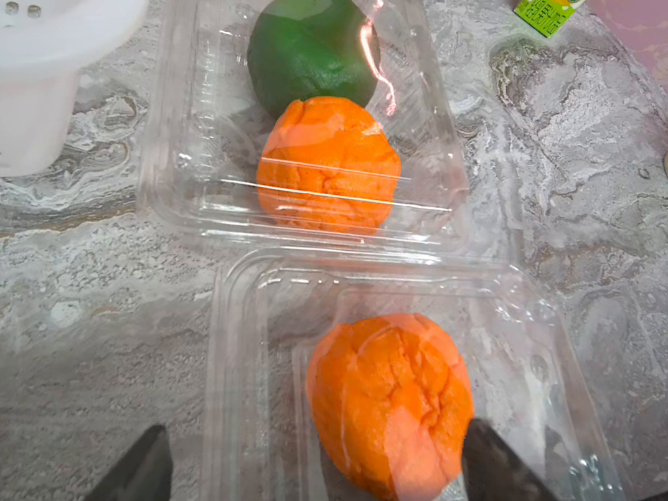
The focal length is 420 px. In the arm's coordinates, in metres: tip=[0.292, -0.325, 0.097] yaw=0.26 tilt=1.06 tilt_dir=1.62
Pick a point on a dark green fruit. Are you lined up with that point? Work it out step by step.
Dark green fruit: at (305, 53)
Spot straight below the gripper: (242, 457)
Gap right in the picture ≈ 0.005 m
Gap up in the picture ≈ 0.161 m
Picture right, in the arm's axes = (cos(yaw), sin(yaw)) = (cos(0.26), sin(0.26)) = (0.966, 0.257)
Picture up, in the arm's axes = (-sin(yaw), cos(yaw)) = (-0.257, 0.966)
Move = gap right × picture right + gap up × picture up = 0.005 × (0.966, 0.257) + 0.161 × (-0.257, 0.966) = (-0.037, 0.157) m
Goal = tip + move = (0.292, -0.325) + (-0.037, 0.157) = (0.255, -0.168) m
Length of the move = √((-0.037)² + 0.157²) = 0.161 m
Lined up (within 0.02 m)? 0.161 ≥ 0.02, so no
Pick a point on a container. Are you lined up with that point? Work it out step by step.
Container: at (280, 499)
Spot straight below the gripper: (242, 457)
Gap right in the picture ≈ 0.016 m
Gap up in the picture ≈ -0.013 m
Picture right, in the arm's axes = (cos(yaw), sin(yaw)) = (cos(0.26), sin(0.26)) = (0.966, 0.257)
Picture up, in the arm's axes = (-sin(yaw), cos(yaw)) = (-0.257, 0.966)
Move = gap right × picture right + gap up × picture up = 0.016 × (0.966, 0.257) + (-0.013) × (-0.257, 0.966) = (0.019, -0.008) m
Goal = tip + move = (0.292, -0.325) + (0.019, -0.008) = (0.311, -0.333) m
Length of the move = √(0.019² + (-0.008)²) = 0.021 m
Lined up (within 0.02 m)? 0.021 ≥ 0.02, so no
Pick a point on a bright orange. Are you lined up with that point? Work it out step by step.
Bright orange: at (388, 377)
Spot straight below the gripper: (242, 457)
Gap right in the picture ≈ 0.040 m
Gap up in the picture ≈ 0.022 m
Picture right, in the arm's axes = (cos(yaw), sin(yaw)) = (cos(0.26), sin(0.26)) = (0.966, 0.257)
Picture up, in the arm's axes = (-sin(yaw), cos(yaw)) = (-0.257, 0.966)
Move = gap right × picture right + gap up × picture up = 0.040 × (0.966, 0.257) + 0.022 × (-0.257, 0.966) = (0.033, 0.032) m
Goal = tip + move = (0.292, -0.325) + (0.033, 0.032) = (0.325, -0.293) m
Length of the move = √(0.033² + 0.032²) = 0.046 m
Lined up (within 0.02 m)? 0.046 ≥ 0.02, so no
